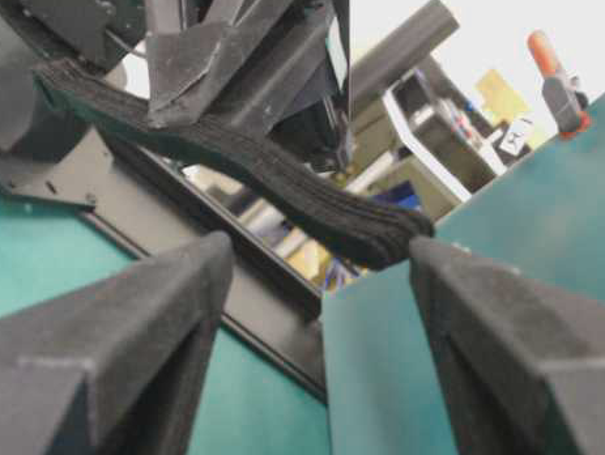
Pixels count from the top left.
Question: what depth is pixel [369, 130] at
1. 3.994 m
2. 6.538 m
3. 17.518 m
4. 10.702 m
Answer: 1.

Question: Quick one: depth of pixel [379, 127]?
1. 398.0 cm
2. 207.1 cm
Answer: 1.

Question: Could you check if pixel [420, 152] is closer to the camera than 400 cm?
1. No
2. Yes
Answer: 2.

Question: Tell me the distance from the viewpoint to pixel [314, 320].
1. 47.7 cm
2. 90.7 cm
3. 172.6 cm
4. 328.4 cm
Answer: 2.

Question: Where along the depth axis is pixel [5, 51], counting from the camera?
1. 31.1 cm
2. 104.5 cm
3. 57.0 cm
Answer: 3.

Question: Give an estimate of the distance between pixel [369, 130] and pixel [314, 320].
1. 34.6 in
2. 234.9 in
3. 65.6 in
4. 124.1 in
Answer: 4.

